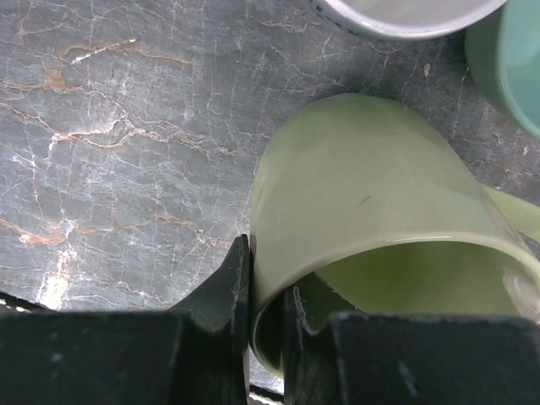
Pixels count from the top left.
Operator: Is the separation between the point at <188, 148> and the camera under 10 cm?
Robot: no
Operator: Estimate the distance between the camera and the point at <521, 94>.
Robot: approximately 15.5 cm
Operator: Would the point at <519, 69> be more than 6.9 cm from the camera in this shot?
Robot: yes
